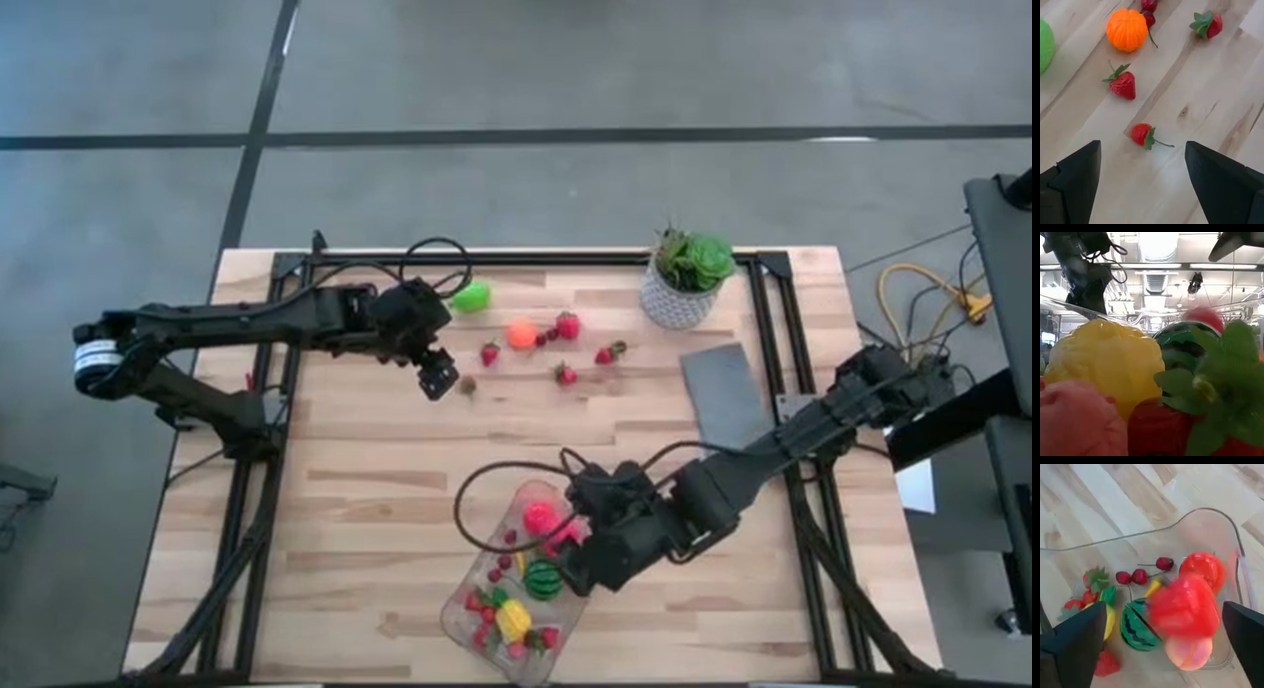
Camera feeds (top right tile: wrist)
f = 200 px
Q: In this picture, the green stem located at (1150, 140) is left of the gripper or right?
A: right
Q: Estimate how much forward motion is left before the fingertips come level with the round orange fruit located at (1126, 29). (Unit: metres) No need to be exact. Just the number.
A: 0.16
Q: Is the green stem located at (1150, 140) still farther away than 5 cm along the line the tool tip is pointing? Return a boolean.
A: True
